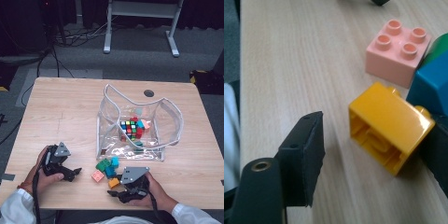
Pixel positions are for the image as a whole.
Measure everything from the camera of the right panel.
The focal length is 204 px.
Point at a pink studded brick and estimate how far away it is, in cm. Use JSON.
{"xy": [399, 51], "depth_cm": 11.9}
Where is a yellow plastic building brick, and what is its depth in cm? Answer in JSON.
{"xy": [389, 126], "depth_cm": 7.5}
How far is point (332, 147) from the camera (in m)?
0.109
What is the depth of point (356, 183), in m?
0.100
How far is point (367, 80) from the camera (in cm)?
13.3
